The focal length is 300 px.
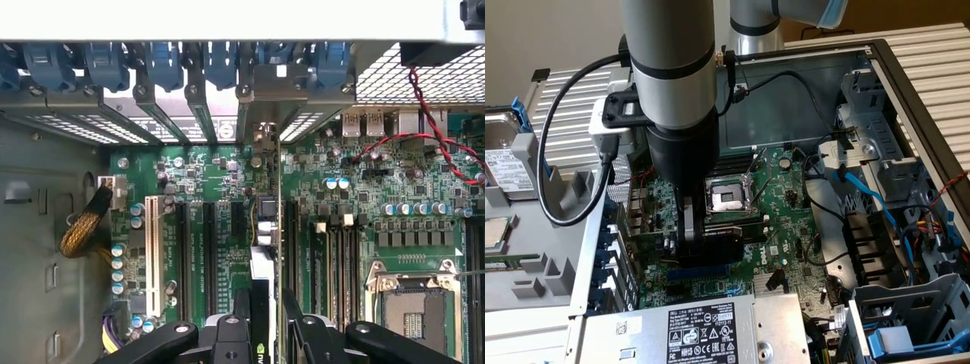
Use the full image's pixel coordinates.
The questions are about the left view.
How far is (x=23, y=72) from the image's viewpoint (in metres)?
0.112

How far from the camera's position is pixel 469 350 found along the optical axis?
0.759 ft

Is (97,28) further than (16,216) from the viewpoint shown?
No

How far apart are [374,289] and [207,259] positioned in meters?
0.131

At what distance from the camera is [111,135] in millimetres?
185

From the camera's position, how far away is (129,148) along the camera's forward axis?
22.6cm

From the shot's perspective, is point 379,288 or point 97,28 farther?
point 379,288

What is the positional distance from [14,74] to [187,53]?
6.4cm

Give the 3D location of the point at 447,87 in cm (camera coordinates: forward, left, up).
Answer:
(16.4, -11.4, 5.4)

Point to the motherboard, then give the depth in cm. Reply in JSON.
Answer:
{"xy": [220, 197], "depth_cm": 22.8}

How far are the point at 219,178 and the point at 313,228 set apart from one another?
0.081 metres

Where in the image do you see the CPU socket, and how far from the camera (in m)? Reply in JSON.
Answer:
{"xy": [415, 304], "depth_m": 0.229}

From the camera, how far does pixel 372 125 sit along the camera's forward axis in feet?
0.707

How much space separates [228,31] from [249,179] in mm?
157

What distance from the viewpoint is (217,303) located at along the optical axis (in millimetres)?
226

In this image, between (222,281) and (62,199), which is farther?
(222,281)

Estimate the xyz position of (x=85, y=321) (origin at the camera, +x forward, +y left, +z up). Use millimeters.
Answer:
(198, 105, -91)

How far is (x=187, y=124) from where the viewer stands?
6.54 inches

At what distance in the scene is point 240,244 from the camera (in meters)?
0.227
